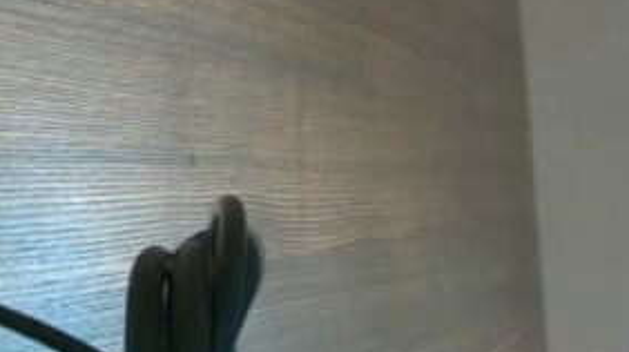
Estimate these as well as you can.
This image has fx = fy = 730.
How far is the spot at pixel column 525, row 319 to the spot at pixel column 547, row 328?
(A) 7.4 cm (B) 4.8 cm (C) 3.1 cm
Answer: A
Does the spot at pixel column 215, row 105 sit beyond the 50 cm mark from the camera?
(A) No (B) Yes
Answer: A
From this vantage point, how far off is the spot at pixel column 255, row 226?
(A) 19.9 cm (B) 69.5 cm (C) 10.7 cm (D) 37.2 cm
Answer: D
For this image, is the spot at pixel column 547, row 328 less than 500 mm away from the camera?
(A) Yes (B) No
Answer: B
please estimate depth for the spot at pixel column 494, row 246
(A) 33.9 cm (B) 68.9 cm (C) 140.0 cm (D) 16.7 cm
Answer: B
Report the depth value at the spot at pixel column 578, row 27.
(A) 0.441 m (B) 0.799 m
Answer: B
